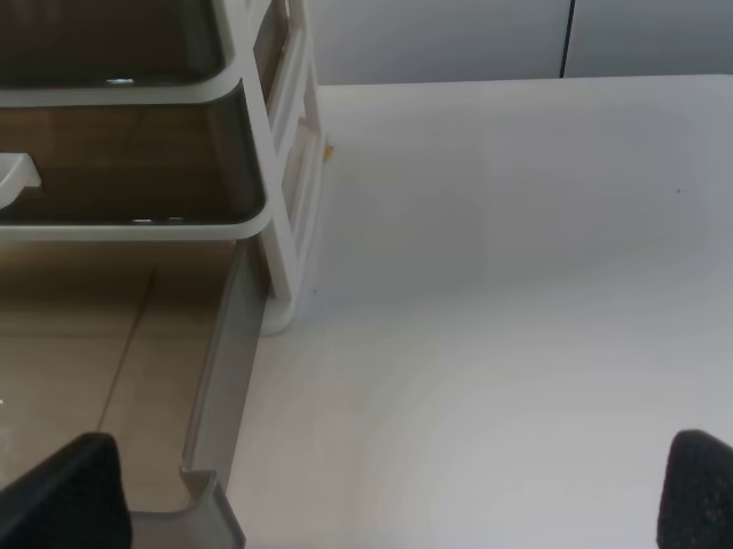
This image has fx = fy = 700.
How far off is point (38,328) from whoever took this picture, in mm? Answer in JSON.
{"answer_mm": 444}
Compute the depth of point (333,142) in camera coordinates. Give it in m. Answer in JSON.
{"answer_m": 0.514}
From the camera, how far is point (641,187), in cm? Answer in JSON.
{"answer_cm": 47.2}
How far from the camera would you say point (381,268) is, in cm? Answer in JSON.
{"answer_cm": 43.5}
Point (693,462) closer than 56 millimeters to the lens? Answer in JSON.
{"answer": false}
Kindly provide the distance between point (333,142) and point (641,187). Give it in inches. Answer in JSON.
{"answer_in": 8.5}
